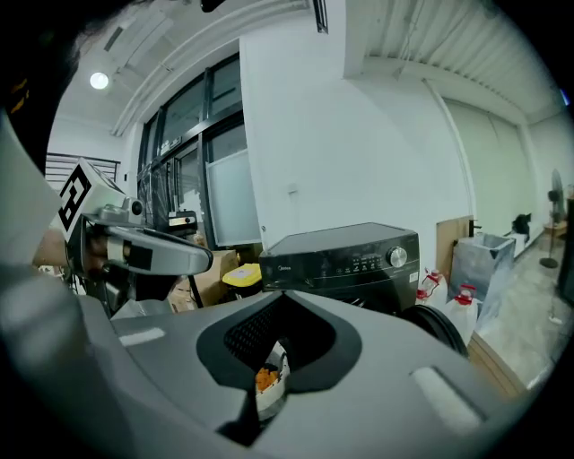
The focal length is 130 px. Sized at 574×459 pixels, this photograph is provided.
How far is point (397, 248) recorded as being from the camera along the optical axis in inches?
13.99

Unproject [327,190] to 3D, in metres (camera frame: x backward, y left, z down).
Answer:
(-1.110, -0.365, -0.308)

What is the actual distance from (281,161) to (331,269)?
3.559 ft

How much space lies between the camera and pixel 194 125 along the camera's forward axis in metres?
1.83

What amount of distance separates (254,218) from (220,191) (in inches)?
25.98

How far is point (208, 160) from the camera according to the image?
1810mm

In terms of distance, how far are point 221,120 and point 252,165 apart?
1150 mm

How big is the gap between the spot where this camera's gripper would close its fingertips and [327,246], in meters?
0.37

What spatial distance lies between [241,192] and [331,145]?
1.18 m

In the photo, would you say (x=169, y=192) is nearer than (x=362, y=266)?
No

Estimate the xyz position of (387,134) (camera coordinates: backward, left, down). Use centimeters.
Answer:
(-90.8, -92.8, -82.8)

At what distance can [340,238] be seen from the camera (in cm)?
54.6

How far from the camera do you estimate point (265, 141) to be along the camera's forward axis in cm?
119.8

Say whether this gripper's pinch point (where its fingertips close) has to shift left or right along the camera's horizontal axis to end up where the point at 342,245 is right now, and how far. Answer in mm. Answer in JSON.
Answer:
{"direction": "right", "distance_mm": 198}

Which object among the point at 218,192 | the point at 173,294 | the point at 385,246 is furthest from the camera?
the point at 218,192

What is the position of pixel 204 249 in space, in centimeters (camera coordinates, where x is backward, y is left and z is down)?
(-12.1, 8.0, 2.3)

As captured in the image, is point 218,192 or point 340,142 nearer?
point 340,142

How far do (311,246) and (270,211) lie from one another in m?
0.82

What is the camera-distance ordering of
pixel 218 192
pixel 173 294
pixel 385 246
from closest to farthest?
pixel 385 246 < pixel 173 294 < pixel 218 192

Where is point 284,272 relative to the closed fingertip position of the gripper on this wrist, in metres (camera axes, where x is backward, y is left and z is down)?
(-0.367, -0.005, 0.116)

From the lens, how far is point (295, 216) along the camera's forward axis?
1.20 meters

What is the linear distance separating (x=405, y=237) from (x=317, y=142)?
3.542 ft

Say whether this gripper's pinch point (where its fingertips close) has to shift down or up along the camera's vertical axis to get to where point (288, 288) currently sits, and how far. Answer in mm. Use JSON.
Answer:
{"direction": "down", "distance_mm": 177}

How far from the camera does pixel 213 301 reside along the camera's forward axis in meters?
1.06

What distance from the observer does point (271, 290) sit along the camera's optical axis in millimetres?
502

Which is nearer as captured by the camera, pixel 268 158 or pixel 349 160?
pixel 349 160

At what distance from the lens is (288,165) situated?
1.18m
